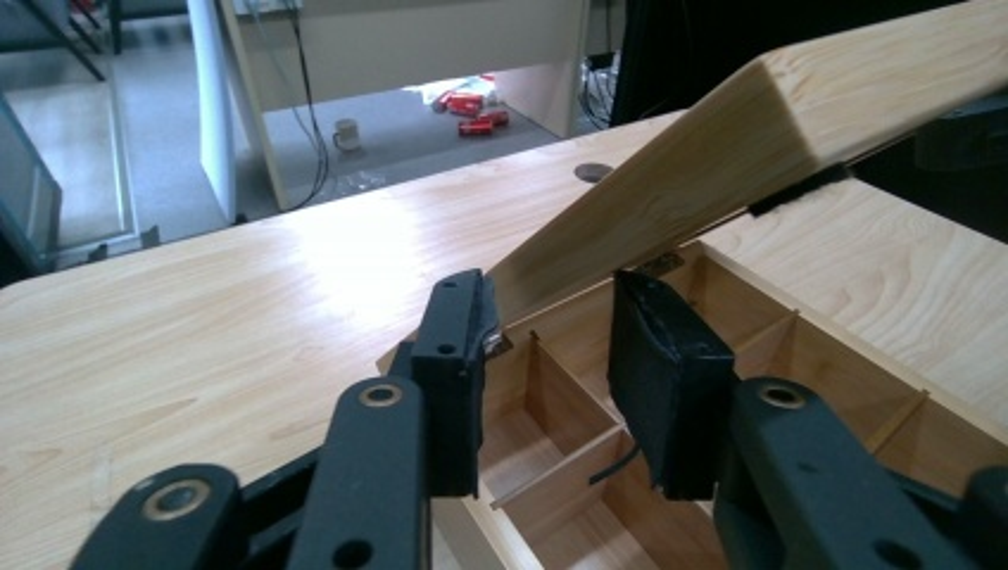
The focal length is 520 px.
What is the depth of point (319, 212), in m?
0.50
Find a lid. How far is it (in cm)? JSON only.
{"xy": [838, 91], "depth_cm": 6.1}
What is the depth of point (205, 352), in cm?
35.9
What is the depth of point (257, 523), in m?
0.06
